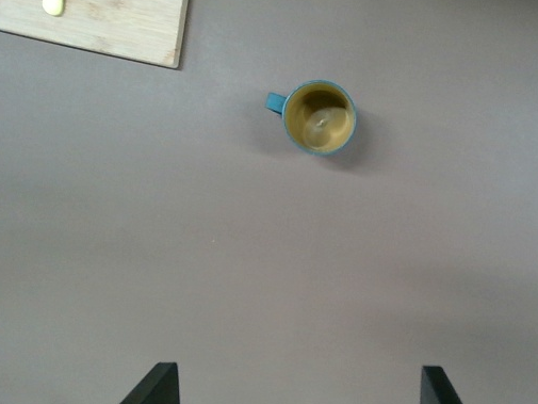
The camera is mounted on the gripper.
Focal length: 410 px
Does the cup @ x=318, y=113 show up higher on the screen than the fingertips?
Yes.

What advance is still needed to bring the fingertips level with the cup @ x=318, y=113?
~38.6 cm.

